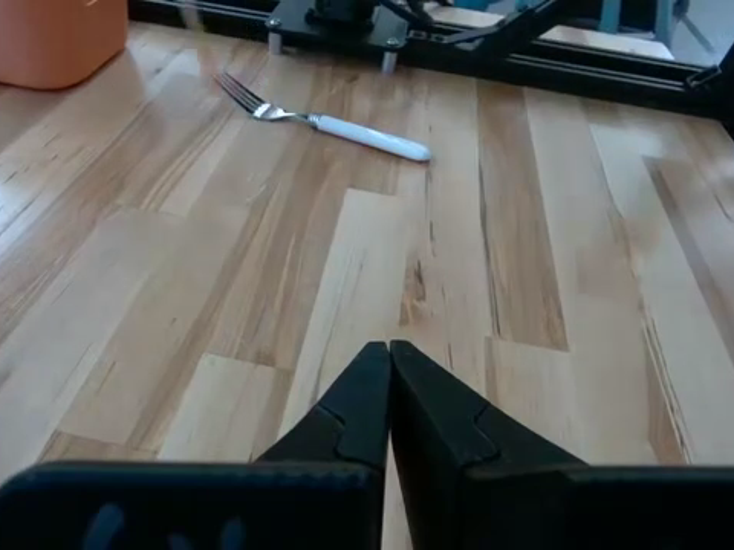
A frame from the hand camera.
distance camera to the white-handled fork seen at <331, 124>:
0.365 meters
pixel <667, 306> distance from lens:
0.287 meters
the white-handled fork seen at <331, 124> → pixel <636, 97> length:
0.294 meters
pixel <636, 97> depth estimate:
0.460 meters
Euclidean pixel <279, 226>–pixel <667, 306>:
0.228 meters
pixel <210, 329> camera distance:
0.236 meters
straight-line distance pixel <378, 60> to pixel <445, 284>:
0.276 meters
